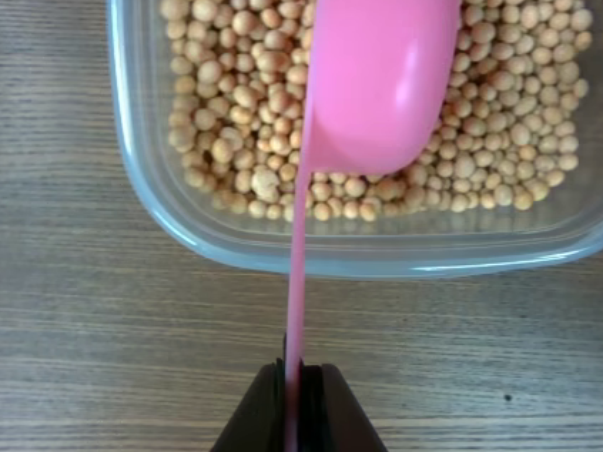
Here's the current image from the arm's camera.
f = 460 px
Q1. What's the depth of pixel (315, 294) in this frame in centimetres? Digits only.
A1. 21.4

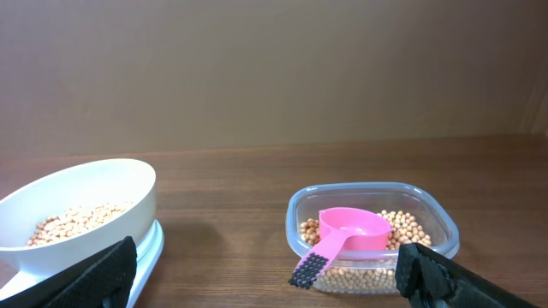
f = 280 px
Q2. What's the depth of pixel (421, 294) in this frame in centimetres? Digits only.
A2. 8.5

